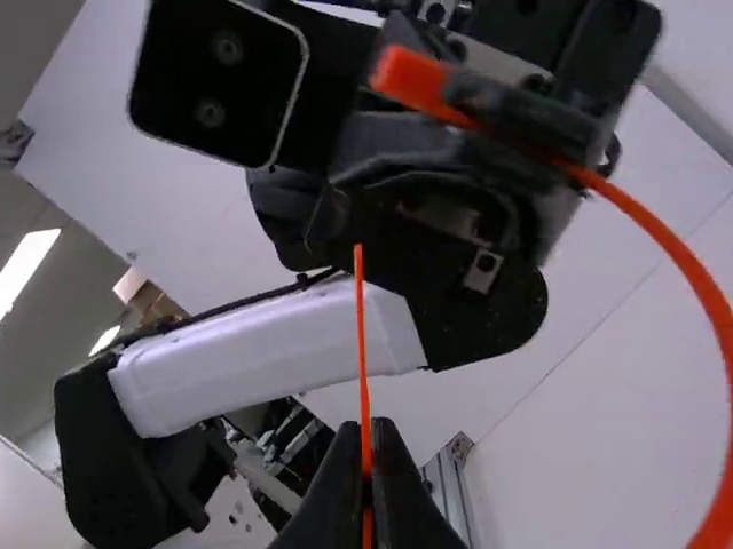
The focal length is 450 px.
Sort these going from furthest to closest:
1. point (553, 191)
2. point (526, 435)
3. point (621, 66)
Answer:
1. point (526, 435)
2. point (621, 66)
3. point (553, 191)

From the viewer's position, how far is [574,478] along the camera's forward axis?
1.839 ft

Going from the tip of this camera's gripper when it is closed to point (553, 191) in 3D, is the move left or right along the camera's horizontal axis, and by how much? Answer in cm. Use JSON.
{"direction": "right", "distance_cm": 2.4}

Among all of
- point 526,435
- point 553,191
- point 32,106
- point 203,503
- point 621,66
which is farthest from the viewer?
point 32,106

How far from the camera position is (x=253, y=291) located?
79.0 centimetres

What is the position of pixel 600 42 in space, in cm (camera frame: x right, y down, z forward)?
(6.0, -6.1, 11.4)

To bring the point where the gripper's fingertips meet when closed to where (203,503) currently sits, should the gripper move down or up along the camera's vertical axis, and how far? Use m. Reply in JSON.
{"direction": "down", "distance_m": 0.113}

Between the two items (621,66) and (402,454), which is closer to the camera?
(402,454)

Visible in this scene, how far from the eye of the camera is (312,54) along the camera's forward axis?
144 mm

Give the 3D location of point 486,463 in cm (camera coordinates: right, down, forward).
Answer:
(19.5, 30.4, 73.9)

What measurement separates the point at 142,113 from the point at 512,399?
0.779m

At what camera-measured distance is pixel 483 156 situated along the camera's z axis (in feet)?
0.187

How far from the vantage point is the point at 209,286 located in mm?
796

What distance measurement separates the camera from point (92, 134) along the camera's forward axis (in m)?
0.759

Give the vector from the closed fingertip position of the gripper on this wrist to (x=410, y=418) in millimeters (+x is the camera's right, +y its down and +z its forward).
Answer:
(77, 216, 719)

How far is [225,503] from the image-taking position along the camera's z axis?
0.307 metres

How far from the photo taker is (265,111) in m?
0.131

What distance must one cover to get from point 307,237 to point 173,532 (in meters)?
0.237

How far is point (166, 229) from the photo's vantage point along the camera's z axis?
78.1 centimetres

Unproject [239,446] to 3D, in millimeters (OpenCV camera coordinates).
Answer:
(-322, 420, 1125)

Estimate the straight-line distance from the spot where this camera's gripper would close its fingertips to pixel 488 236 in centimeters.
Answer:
6.3

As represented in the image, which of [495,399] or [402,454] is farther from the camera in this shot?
[495,399]

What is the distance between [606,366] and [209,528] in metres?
0.590

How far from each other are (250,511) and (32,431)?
193.81 inches

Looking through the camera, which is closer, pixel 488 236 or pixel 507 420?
pixel 488 236

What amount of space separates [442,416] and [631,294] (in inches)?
14.95
